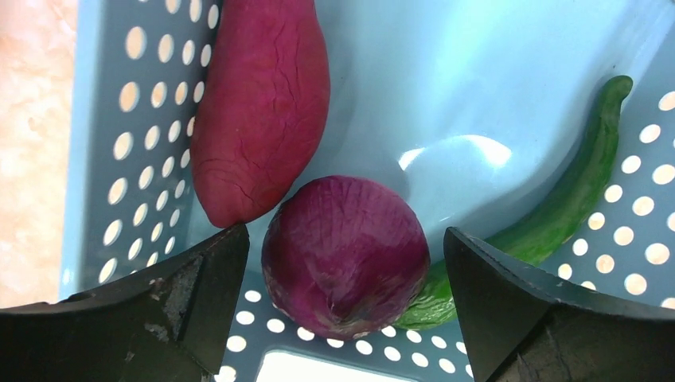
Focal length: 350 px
| farthest of the surface at (153, 111) and the surface at (158, 256) | the surface at (158, 256) |
| range delta the surface at (366, 83) minus the surface at (305, 318) | 0.028 m |
| the surface at (102, 95) distance to camera | 0.086 m |
| the surface at (575, 249) z distance from camera | 0.172 m |
| sensor-to-surface at (572, 101) distance | 0.167 m |
| straight-line distance the surface at (575, 249) to the surface at (158, 256) | 0.200 m |
